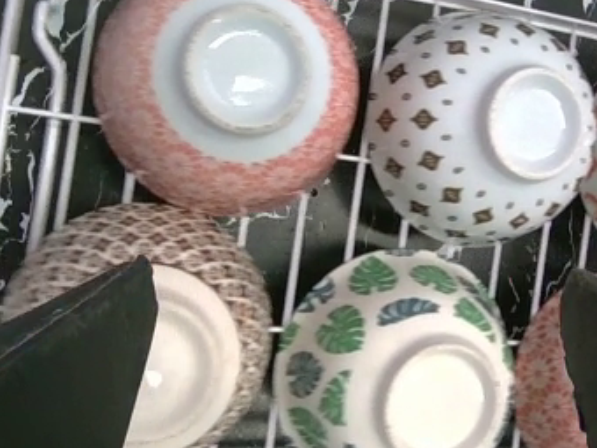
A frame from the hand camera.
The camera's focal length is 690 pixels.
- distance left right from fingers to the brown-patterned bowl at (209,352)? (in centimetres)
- left by 5.6 cm
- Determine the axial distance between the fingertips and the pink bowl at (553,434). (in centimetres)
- about 3.8 cm
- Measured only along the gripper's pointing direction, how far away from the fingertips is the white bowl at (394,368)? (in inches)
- about 1.6 in
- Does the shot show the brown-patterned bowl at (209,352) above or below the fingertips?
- below
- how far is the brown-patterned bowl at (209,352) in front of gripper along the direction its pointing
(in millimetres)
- about 36 mm
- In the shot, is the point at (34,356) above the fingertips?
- no
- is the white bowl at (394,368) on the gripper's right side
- yes
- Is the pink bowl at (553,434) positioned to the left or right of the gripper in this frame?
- right
